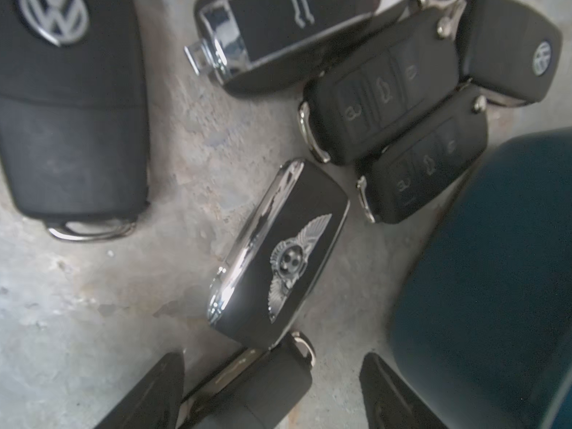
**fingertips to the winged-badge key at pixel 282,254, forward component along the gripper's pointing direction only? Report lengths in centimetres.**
0.9 centimetres

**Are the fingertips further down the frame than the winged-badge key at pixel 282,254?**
yes

